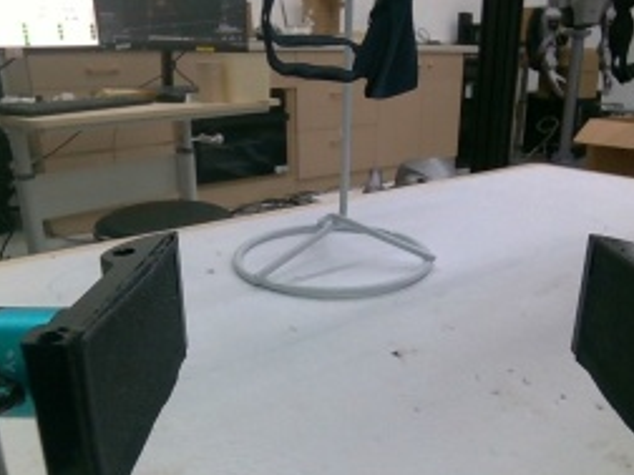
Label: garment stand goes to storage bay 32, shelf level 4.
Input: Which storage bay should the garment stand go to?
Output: Bay 32
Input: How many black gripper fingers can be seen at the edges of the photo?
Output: Two
Input: Which one is closer to the lens, the hanging cloth near (386, 26) or pixel (51, 358), in this image?
Output: Pixel (51, 358)
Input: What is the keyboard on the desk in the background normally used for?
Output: Typing on a computer
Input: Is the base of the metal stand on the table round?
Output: Yes, the stand has a ring-shaped base.
Input: Distance from pixel (403, 272) to the hanging cloth near (386, 26) in millimeters?
Output: About 155 millimeters
